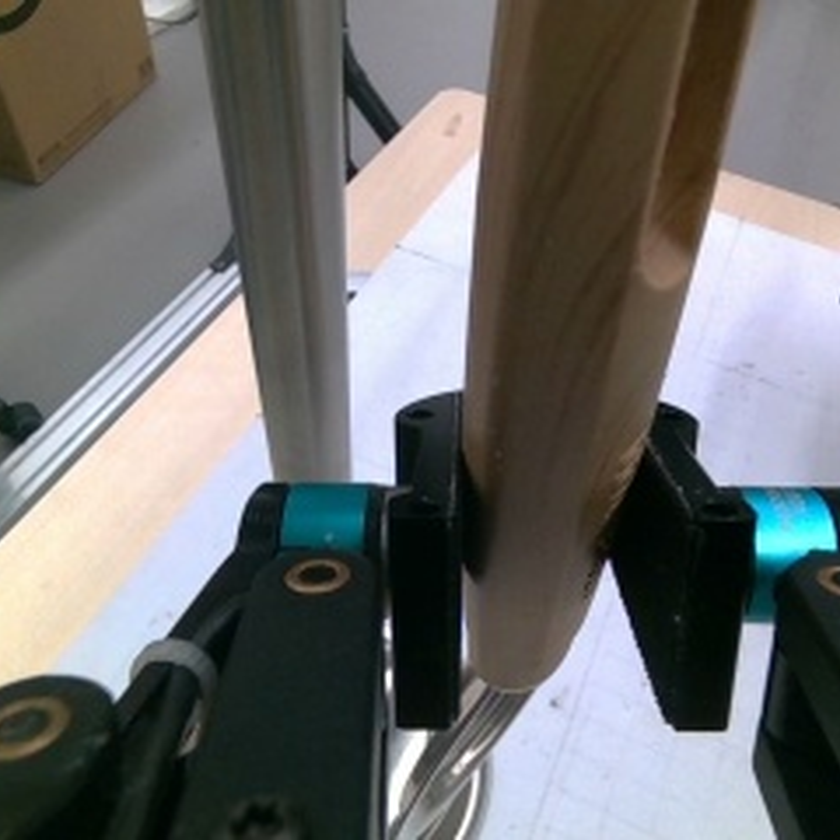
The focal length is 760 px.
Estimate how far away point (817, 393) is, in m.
0.569
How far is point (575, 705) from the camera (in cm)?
40.7
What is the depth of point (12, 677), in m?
0.391
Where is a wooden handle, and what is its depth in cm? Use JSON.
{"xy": [610, 68], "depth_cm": 6.0}
